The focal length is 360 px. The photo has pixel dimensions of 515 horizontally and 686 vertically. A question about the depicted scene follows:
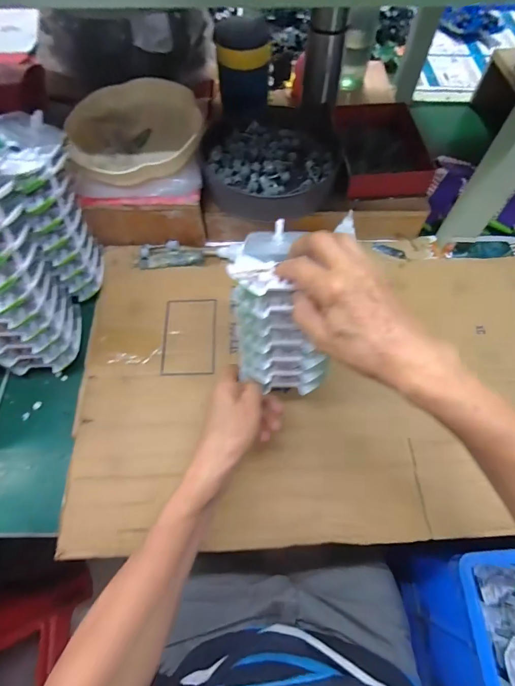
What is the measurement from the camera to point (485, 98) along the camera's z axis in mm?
747

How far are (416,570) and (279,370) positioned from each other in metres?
0.453

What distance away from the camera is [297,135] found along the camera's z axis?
60.8 cm

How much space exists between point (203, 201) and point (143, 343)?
0.235 metres

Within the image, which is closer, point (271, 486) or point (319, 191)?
point (271, 486)

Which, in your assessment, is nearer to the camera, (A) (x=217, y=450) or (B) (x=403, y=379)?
(B) (x=403, y=379)

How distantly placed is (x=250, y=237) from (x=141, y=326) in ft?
0.802

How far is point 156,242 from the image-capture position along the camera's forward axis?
0.592 meters

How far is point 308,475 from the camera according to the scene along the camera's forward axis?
434 mm

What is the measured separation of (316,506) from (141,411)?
243mm

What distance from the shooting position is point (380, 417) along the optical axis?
44.1cm

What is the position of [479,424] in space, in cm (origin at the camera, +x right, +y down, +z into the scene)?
(15.6, 5.8, 25.7)

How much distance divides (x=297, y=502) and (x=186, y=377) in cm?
21.3

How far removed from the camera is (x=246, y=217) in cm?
56.3

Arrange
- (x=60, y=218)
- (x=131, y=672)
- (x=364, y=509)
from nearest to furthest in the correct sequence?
(x=131, y=672) < (x=364, y=509) < (x=60, y=218)

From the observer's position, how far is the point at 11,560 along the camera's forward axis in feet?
2.034

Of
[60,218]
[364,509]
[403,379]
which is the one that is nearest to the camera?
[403,379]

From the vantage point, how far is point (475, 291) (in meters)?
0.541

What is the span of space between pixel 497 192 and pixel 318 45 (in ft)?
1.138

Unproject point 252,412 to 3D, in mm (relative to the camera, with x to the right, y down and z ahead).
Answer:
(-5, 71, 373)

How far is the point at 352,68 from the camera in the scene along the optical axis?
69.2cm

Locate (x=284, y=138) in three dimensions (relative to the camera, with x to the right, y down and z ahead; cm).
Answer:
(4.4, -33.9, 60.5)
